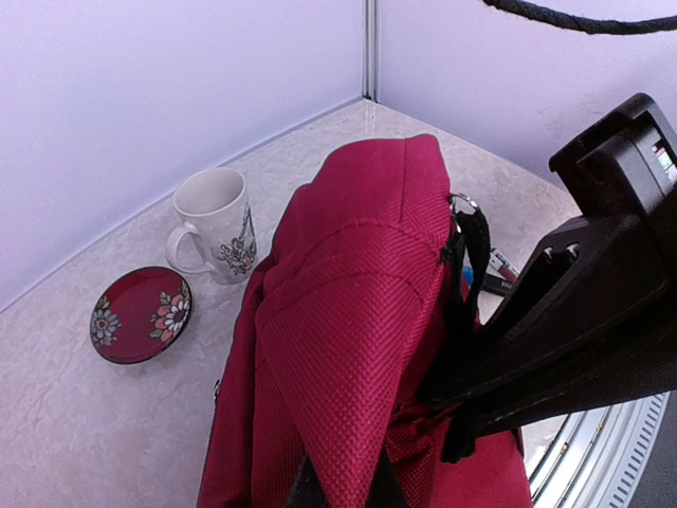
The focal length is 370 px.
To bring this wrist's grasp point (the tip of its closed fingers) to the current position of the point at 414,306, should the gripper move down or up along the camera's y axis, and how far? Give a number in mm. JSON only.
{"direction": "up", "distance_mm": 39}

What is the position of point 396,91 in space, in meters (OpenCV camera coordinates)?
(0.145, -0.417, 0.889)

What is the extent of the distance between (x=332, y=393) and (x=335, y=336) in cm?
1.2

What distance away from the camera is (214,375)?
40.8 cm

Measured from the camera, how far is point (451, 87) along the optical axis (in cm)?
76.7

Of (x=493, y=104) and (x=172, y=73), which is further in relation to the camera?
(x=493, y=104)

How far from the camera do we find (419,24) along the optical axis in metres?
0.720

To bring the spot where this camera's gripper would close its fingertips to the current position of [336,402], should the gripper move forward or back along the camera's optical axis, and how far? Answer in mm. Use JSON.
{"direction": "back", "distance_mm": 27}

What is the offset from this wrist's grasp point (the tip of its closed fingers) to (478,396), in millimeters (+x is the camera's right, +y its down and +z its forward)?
(40, -9, 6)

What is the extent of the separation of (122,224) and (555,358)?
0.705 m

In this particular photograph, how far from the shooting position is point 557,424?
1.123 feet

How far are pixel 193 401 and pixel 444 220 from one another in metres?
0.387

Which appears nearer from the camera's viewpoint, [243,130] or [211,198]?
[211,198]

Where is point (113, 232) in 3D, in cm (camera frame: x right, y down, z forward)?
(-40.8, -4.0, 59.1)

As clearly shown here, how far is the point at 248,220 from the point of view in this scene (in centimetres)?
45.1

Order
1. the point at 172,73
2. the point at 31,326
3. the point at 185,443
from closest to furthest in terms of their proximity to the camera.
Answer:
the point at 185,443
the point at 31,326
the point at 172,73

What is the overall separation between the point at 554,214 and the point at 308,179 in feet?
1.458

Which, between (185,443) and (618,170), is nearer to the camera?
(618,170)

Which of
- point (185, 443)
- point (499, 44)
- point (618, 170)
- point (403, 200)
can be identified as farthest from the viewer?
point (499, 44)

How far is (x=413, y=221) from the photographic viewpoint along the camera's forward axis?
95 millimetres

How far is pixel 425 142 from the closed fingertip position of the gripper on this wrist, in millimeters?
101

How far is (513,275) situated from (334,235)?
1.509 feet

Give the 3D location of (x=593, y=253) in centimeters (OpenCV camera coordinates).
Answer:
(6.1, 0.0, 7.5)

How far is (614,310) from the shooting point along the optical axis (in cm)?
6.9

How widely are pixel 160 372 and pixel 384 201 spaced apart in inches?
16.50

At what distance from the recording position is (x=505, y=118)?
2.334ft

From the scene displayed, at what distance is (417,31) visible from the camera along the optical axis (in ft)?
2.409
